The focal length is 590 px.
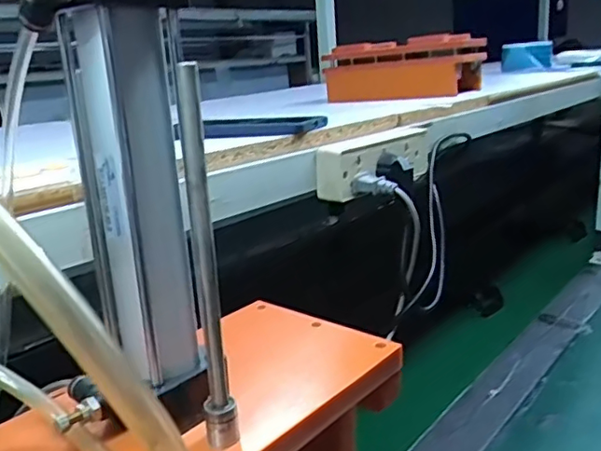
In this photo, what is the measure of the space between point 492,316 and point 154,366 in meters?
1.123

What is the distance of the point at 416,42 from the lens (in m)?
0.940

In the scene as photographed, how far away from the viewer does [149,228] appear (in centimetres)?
25.6

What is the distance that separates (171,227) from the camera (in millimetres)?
265

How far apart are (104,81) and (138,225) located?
60mm

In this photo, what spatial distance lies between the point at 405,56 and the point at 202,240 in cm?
78.7

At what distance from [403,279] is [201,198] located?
39.4 centimetres

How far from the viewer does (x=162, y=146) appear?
255 millimetres

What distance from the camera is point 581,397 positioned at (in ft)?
3.062

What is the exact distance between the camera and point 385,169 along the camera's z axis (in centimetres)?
59.5

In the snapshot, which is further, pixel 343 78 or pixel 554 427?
pixel 343 78

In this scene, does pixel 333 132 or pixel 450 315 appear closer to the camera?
pixel 333 132

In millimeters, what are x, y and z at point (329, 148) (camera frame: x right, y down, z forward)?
(28, -72, 557)

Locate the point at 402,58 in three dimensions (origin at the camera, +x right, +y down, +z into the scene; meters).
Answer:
(0.165, -0.270, 0.957)

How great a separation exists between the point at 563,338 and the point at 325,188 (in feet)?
2.615

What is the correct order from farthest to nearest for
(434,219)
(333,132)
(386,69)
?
(386,69) → (434,219) → (333,132)

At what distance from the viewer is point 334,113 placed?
1046 millimetres

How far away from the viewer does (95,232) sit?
27.1cm

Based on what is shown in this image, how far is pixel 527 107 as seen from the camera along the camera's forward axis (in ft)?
3.275

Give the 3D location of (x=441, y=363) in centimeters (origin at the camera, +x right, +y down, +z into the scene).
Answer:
(33.2, 32.5, 139.1)

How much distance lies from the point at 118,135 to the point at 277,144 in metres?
0.306

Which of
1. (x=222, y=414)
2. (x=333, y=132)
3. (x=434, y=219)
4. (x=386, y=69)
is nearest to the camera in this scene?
(x=222, y=414)

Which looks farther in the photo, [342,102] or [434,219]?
[342,102]
